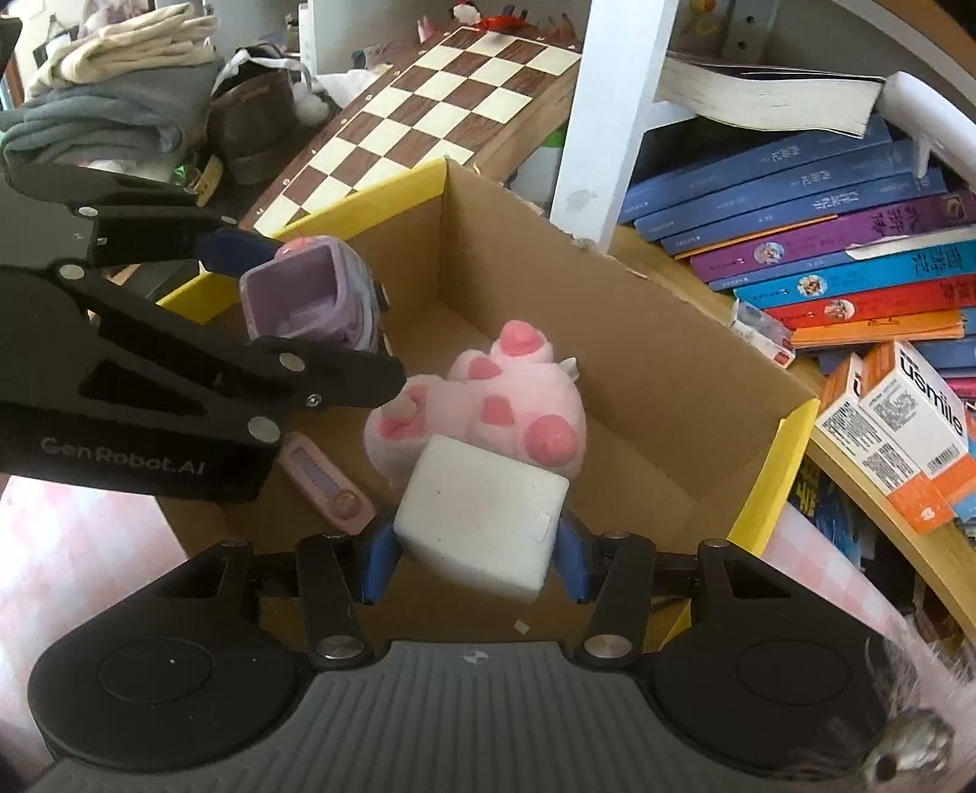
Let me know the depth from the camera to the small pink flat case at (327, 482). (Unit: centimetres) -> Approximately 22.7 cm.
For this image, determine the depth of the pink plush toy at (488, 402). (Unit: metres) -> Approximately 0.200 m.
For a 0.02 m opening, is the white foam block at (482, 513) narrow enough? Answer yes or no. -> No.
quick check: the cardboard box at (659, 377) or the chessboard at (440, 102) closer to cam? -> The cardboard box.
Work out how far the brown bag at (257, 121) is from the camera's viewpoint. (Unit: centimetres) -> Approximately 28.0 cm.
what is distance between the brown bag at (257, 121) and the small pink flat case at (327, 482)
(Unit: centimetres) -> Approximately 28.8 cm.
